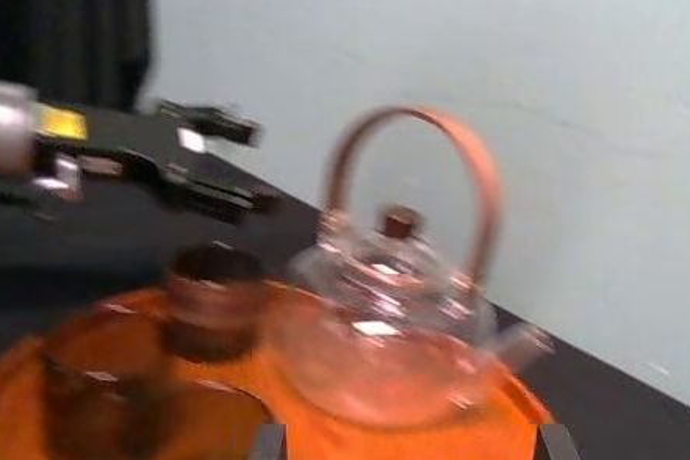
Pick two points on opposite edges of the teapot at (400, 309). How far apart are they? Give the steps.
Real size ≈ 19.0 cm
Edge pixels: (345, 136), (436, 421)
Apparent size = √((436 − 345)² + (421 − 136)²) = 299 px
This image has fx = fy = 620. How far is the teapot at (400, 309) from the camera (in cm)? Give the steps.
Depth = focal length × real size / apparent size = 620 × 19.0 / 299 = 39.4 cm
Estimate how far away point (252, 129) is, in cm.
46.8
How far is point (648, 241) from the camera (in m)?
0.50
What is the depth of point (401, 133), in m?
0.66
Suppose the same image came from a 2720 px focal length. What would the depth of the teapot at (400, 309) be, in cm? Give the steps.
Depth = focal length × real size / apparent size = 2720 × 19.0 / 299 = 172.8 cm
